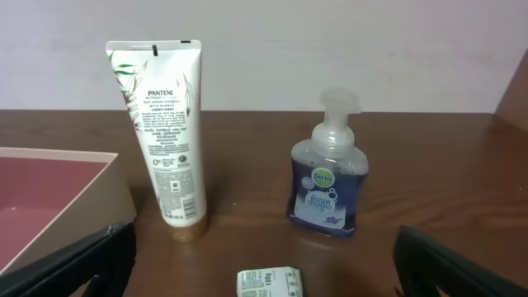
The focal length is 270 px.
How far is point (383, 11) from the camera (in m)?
0.50
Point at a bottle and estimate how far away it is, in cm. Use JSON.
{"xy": [328, 161], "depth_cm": 27.0}
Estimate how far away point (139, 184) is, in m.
0.39
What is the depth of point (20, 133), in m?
0.51
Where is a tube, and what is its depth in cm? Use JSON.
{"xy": [157, 67], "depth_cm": 21.9}
